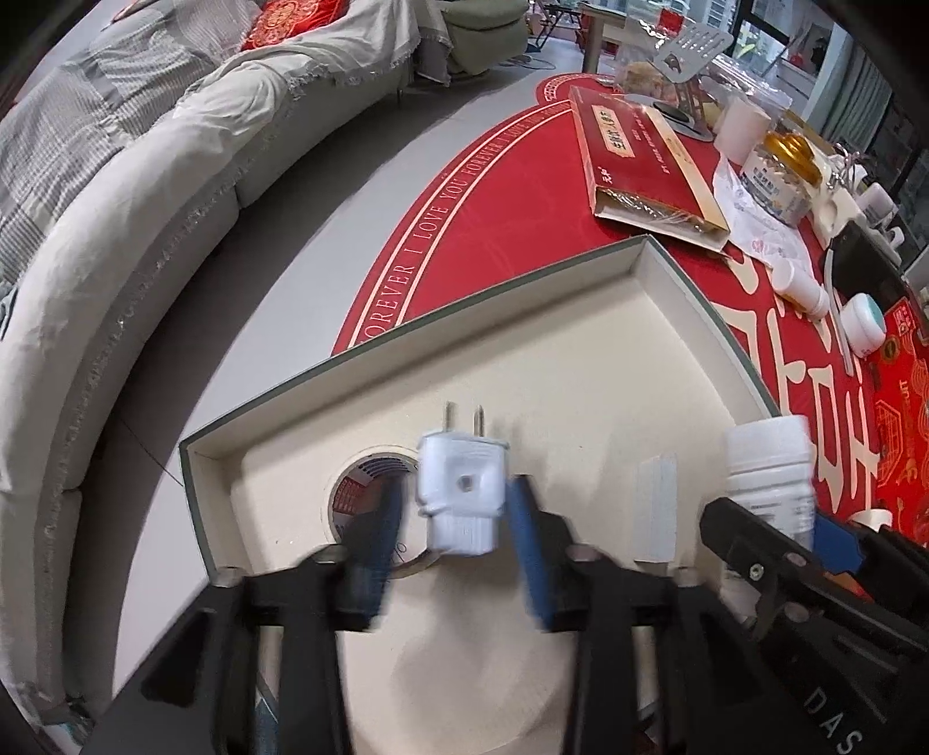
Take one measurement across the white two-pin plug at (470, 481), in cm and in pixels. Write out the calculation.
Physical span ≈ 2.9 cm
Opposite edges: (416, 478), (506, 484)
Apparent span = √((506 − 416)² + (484 − 478)²) = 90 px
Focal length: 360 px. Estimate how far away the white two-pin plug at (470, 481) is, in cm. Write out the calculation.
Depth = focal length × physical span / apparent span = 360 × 2.9 / 90 = 11.6 cm
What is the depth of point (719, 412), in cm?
17.0
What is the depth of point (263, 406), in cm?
15.2
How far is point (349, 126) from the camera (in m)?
1.02
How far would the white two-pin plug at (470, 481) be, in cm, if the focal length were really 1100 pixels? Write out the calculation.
Depth = focal length × physical span / apparent span = 1100 × 2.9 / 90 = 35.4 cm
